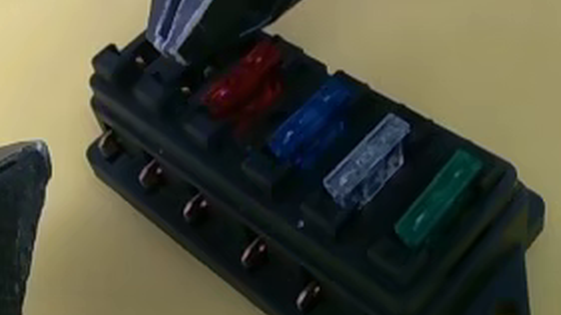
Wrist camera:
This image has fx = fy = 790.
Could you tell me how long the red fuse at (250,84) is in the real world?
18 mm.
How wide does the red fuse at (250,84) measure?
11 mm.
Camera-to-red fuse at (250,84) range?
155 mm.
